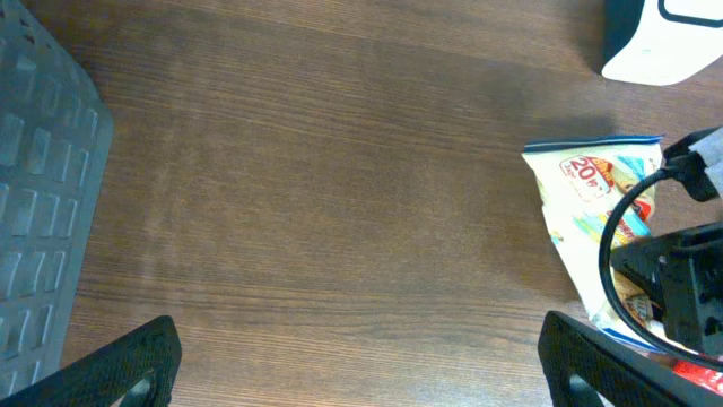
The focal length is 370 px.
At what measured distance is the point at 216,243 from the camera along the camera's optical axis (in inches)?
12.33

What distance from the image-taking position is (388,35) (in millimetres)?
358

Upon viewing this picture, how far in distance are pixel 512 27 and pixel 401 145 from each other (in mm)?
175

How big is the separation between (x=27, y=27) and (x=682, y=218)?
21.31 inches

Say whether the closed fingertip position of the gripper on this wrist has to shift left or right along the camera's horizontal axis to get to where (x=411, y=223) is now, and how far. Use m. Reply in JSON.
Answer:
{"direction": "right", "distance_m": 0.046}

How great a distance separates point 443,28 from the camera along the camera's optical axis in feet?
1.198

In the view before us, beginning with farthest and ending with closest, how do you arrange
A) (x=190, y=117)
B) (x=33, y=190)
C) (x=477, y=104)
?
1. (x=477, y=104)
2. (x=190, y=117)
3. (x=33, y=190)

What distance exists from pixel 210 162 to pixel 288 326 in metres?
0.158

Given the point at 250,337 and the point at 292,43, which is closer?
the point at 250,337

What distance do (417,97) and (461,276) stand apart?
0.565 ft

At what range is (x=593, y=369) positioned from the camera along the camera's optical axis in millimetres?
75

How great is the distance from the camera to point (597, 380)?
0.074m

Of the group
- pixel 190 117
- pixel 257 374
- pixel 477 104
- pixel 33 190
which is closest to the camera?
pixel 33 190

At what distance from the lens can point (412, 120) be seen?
1.141 ft

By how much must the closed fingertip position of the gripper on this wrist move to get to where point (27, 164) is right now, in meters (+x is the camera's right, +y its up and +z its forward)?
(-0.189, 0.056, 0.111)

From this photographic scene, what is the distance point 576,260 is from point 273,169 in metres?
0.274

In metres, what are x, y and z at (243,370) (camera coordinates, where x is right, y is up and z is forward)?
(-0.098, -0.137, 0.301)

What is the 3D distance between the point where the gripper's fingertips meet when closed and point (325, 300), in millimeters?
228

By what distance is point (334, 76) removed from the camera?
13.62 inches

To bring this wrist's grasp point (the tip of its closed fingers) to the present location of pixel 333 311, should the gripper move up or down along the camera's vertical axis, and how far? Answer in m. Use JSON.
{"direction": "down", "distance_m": 0.058}

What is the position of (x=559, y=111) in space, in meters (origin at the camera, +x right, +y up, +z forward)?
(0.198, 0.093, 0.365)

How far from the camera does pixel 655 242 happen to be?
26.0 cm

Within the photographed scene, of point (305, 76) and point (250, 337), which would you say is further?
point (305, 76)

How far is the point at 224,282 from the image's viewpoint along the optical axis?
1.015ft

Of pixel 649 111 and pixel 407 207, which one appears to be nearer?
pixel 407 207

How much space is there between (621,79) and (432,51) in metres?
0.199

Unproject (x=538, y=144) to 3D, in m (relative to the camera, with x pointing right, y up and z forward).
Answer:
(0.170, 0.058, 0.354)
